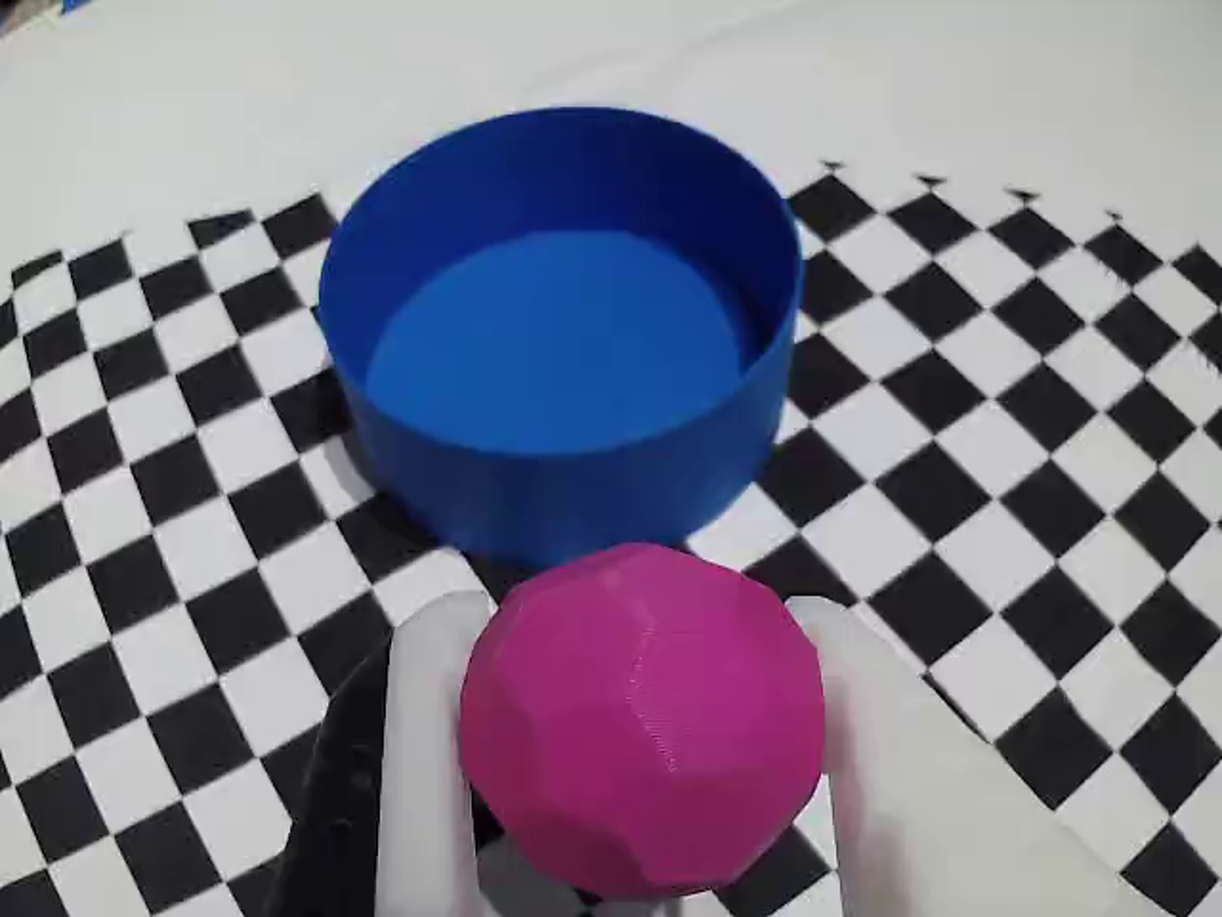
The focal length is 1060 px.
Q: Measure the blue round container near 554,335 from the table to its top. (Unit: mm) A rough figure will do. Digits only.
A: 39
